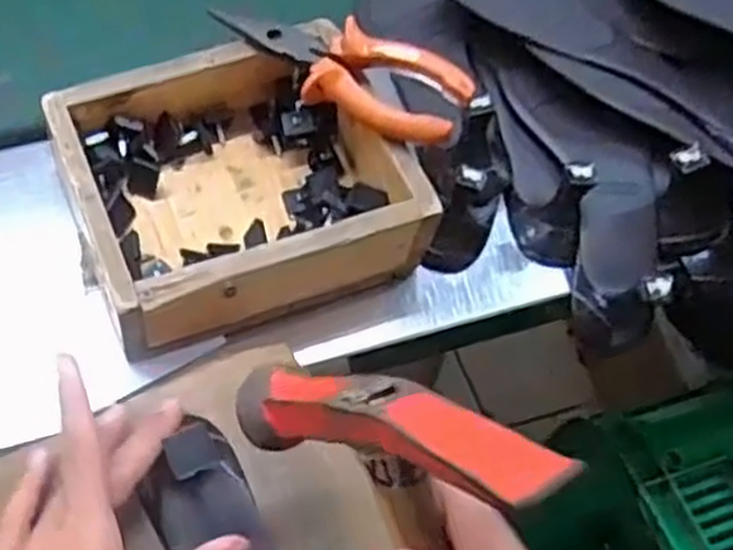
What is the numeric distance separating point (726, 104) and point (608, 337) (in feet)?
0.546

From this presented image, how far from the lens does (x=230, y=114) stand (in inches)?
20.80

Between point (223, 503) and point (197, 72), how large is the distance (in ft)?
0.834

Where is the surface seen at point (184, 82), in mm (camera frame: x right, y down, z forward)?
(-109, -113, 500)

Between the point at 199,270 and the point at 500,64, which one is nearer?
the point at 199,270

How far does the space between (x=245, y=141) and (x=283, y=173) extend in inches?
1.30

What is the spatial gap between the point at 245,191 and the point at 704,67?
30.2 cm

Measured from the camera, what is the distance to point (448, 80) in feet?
1.586

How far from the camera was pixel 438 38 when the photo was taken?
23.42 inches

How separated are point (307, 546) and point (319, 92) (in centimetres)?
24.8

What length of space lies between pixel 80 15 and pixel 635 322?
1.437ft

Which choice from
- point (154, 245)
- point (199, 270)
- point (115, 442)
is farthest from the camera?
point (154, 245)

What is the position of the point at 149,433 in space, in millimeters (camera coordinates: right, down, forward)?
(-103, 75, 380)

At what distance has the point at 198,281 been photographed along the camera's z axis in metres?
0.416

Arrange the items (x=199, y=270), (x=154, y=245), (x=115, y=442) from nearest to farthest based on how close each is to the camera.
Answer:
1. (x=115, y=442)
2. (x=199, y=270)
3. (x=154, y=245)

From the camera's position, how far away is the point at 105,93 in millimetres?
471

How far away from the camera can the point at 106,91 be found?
47.1cm

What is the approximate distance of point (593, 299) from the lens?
52.0 centimetres

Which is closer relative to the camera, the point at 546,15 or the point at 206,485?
the point at 206,485

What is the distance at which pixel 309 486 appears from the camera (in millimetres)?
395

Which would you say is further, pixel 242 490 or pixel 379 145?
pixel 379 145

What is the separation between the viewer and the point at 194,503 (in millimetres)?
380

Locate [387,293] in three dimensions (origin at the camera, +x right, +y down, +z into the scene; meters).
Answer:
(0.010, 0.012, 0.507)
